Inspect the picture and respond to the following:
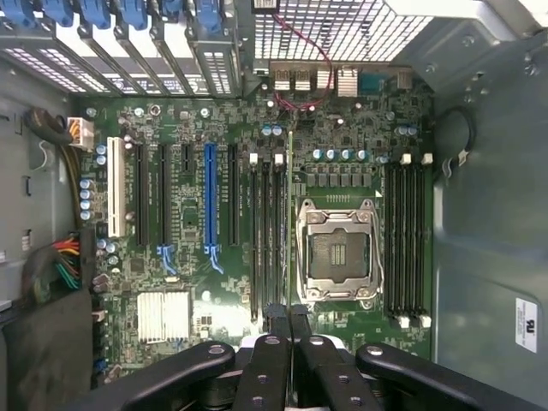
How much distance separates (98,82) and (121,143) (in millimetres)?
51

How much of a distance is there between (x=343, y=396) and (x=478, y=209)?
237 mm

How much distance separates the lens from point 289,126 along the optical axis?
1.017 ft

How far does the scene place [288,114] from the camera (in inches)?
12.15

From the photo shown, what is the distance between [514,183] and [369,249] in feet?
0.419

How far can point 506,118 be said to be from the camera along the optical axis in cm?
22.4

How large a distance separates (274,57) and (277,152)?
80 mm

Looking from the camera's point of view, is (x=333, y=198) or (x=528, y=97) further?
(x=333, y=198)

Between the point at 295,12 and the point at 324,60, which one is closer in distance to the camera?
the point at 295,12

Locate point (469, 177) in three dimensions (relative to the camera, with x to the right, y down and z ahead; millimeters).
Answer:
(159, -26, 270)

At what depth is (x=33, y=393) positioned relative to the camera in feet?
0.687

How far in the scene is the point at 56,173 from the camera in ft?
0.901

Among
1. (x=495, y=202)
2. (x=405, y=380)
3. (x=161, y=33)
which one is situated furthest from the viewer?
(x=495, y=202)

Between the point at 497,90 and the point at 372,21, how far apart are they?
0.334ft

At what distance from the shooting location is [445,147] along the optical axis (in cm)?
30.0

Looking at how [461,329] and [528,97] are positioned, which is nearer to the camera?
[528,97]

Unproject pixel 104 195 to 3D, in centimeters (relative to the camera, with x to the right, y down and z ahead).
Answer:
(-15.2, -1.2, 30.2)

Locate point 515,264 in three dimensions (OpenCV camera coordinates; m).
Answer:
(0.159, 0.036, 0.219)

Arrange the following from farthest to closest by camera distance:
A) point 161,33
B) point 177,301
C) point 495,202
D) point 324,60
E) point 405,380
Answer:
point 177,301 > point 324,60 > point 495,202 > point 161,33 > point 405,380

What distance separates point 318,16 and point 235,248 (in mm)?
197

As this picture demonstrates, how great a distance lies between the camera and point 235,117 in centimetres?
30.7

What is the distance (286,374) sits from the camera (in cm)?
8.8

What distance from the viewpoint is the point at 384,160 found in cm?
30.9
